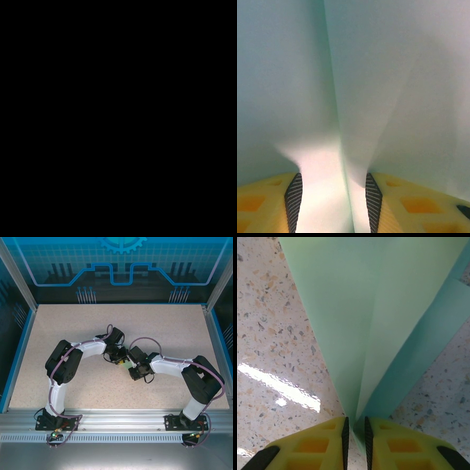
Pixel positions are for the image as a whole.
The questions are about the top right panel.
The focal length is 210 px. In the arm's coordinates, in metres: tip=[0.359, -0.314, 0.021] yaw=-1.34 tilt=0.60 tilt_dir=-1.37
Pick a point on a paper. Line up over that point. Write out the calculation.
Paper: pixel (256, 63)
Going straight down, the gripper lands at: (325, 172)
Offset right in the image ≈ -0.023 m
Offset up in the image ≈ 0.057 m
Image right, in the arm's axes = (cos(yaw), sin(yaw)) = (cos(-1.34), sin(-1.34)) = (0.229, -0.973)
Image up, in the arm's axes = (-sin(yaw), cos(yaw)) = (0.973, 0.229)
Move = offset right × image right + offset up × image up = -0.023 × (0.229, -0.973) + 0.057 × (0.973, 0.229) = (0.050, 0.035) m
Goal = tip + move = (0.359, -0.314) + (0.050, 0.035) = (0.409, -0.279) m
Distance to move = √(0.050² + 0.035²) = 0.061 m
Already lined up (within 0.02 m)? 0.061 ≥ 0.02, so no
